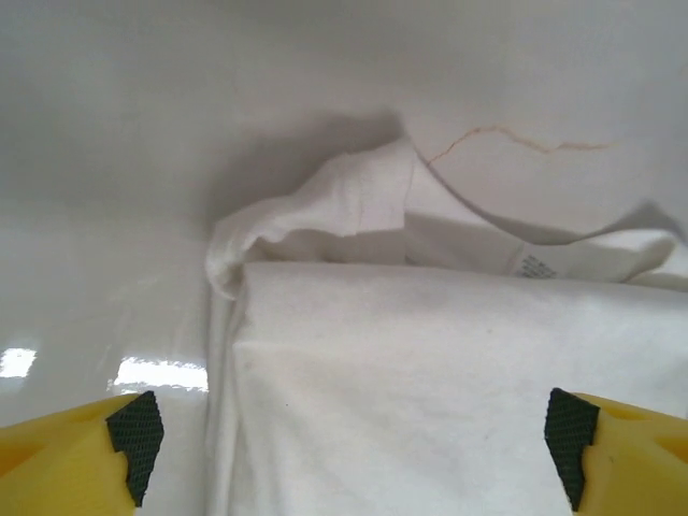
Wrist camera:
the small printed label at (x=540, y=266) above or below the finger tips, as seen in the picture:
above
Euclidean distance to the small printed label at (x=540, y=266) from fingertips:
0.133 m
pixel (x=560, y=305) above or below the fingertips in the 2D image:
above
